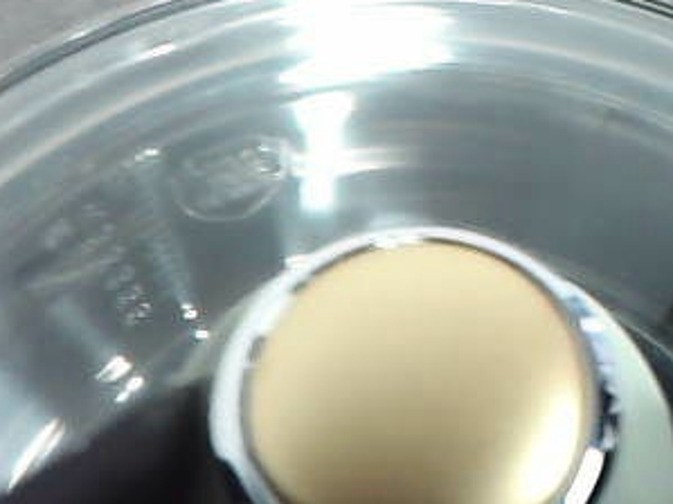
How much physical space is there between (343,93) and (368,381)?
0.385 ft

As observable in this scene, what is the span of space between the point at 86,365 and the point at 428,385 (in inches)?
5.04

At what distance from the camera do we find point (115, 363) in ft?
0.76

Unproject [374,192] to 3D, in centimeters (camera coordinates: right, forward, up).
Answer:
(0.9, 22.9, 1.3)

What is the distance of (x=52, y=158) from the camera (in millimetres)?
209

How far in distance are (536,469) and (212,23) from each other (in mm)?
136

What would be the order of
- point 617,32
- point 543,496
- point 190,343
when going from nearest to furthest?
point 543,496 → point 617,32 → point 190,343

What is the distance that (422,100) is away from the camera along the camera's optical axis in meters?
0.22

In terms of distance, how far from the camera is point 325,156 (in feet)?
0.74

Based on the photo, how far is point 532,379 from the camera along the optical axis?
115 millimetres

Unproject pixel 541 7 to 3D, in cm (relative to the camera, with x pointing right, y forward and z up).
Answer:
(4.4, 21.7, 5.3)

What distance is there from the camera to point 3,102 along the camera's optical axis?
0.677 ft

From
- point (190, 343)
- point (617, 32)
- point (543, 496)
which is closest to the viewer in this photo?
point (543, 496)

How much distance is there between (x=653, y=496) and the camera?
0.13 meters

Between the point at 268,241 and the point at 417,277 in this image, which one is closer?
the point at 417,277

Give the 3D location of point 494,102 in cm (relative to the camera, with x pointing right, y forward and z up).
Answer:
(3.5, 22.3, 3.3)

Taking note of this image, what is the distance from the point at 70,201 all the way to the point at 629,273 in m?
0.12

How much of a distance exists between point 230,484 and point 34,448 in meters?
0.12

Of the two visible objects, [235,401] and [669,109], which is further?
[669,109]

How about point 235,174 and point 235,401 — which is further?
point 235,174

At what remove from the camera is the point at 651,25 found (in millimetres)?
211

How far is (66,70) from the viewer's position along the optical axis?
0.688 feet

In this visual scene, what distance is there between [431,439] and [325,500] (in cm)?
1.3
